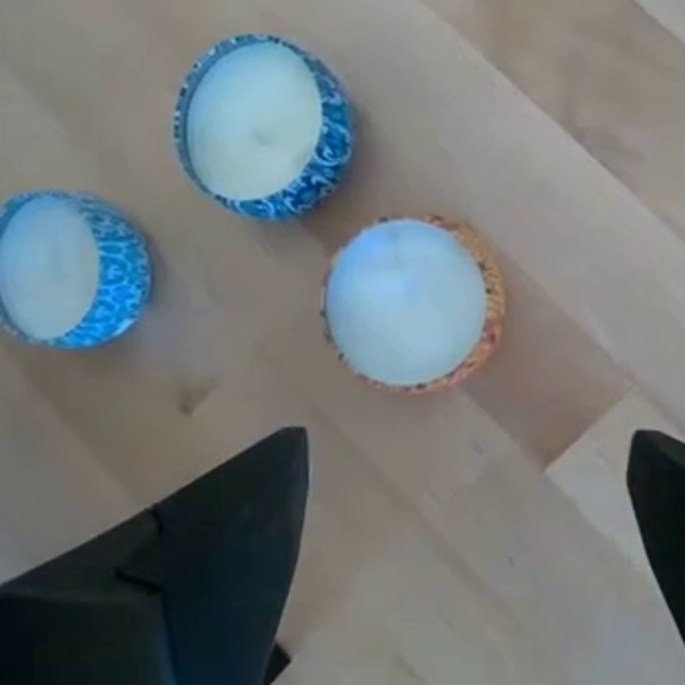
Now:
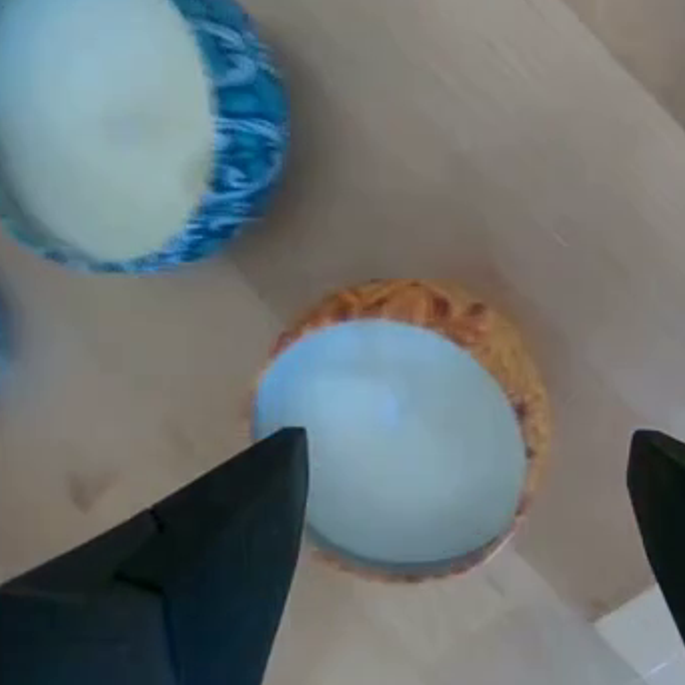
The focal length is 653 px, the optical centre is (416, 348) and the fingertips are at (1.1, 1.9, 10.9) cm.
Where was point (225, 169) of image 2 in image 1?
[324, 146]
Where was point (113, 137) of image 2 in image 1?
[260, 135]
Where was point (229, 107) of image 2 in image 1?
[329, 114]
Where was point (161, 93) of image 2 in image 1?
[290, 112]
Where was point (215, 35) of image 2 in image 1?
[325, 80]
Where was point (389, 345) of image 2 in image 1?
[412, 240]
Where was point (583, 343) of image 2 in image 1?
[529, 267]
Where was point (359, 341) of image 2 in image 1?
[394, 237]
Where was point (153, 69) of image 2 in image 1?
[287, 99]
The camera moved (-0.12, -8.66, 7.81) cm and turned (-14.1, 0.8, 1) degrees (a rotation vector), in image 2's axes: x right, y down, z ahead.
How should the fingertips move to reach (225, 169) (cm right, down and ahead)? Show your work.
Same point in image 1: (324, 146)
Lens distortion: small
Corrected for the turn = (324, 146) rotated by (14.1, -0.8, -1) degrees = (298, -48)
Disparity in y = -48 - 169 = -217 px
Pixels from centre = -48 - 348 = -396 px
Depth = (focal length * move down - pixels from centre * move ahead) / disparity = (653 * (-8.66) - (-396) * 7.81) / (-217) = (-5654.98 - (-3092.76)) / (-217) = -2562.22 / (-217) = 11.8 cm
Right of the camera = (x - centre x) * depth / focal length = (225 - 416) * 11.8 / 653 = -3.5 cm
Down from the camera = (y - centre y) * depth / focal length = (169 - 348) * 11.8 / 653 = -3.2 cm
From the fingertips = (right, down, depth) - fingertips = (-3.5, -3.2, 11.8) - (1.1, 1.9, 10.9) = (-4.6, -5.1, 0.9) cm
If I closed now, would that point be between the fingertips? no
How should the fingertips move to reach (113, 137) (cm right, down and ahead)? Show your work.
Same point in image 1: (260, 135)
Lens distortion: small
Corrected for the turn = (260, 135) rotated by (14.1, -0.8, -1) degrees = (225, -61)
Disparity in y = -61 - 137 = -198 px
Pixels from centre = -61 - 348 = -409 px
Depth = (focal length * move down - pixels from centre * move ahead) / disparity = (653 * (-8.66) - (-409) * 7.81) / (-198) = (-5654.98 - (-3194.29)) / (-198) = -2460.69 / (-198) = 12.4 cm
Right of the camera = (x - centre x) * depth / focal length = (113 - 416) * 12.4 / 653 = -5.8 cm
Down from the camera = (y - centre y) * depth / focal length = (137 - 348) * 12.4 / 653 = -4.0 cm
From the fingertips = (right, down, depth) - fingertips = (-5.8, -4.0, 12.4) - (1.1, 1.9, 10.9) = (-6.9, -5.9, 1.5) cm
If I closed now, would that point be between the fingertips? no
